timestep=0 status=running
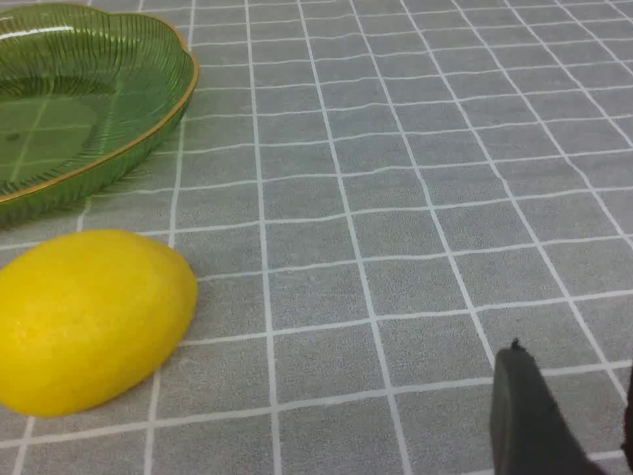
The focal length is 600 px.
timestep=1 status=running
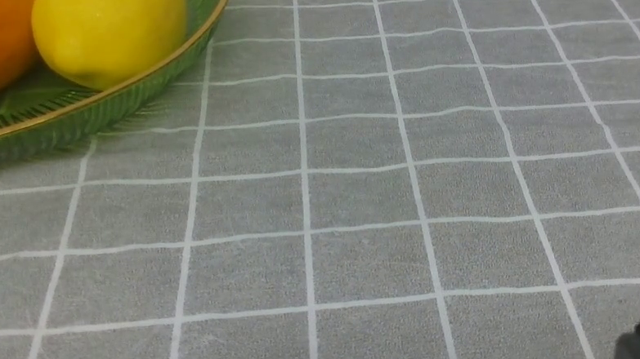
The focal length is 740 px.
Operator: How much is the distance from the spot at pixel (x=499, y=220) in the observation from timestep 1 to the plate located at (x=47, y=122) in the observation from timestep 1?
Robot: 18.7 cm
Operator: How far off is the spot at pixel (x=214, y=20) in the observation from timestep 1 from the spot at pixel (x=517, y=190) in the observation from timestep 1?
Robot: 16.2 cm
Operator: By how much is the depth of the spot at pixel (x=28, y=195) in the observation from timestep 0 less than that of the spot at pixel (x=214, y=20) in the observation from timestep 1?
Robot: 5.9 cm
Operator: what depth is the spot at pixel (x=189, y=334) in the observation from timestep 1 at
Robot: 26.7 cm
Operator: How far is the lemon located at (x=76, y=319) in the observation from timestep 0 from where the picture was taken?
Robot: 21.7 cm
